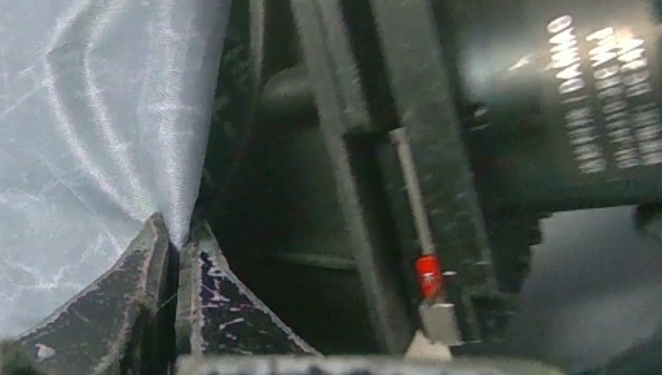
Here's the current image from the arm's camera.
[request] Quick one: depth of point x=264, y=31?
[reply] 14.4 cm
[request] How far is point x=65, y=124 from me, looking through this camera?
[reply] 15.3 cm
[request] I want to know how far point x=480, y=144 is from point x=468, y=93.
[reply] 1.0 cm
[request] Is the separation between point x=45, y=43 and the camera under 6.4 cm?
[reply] no
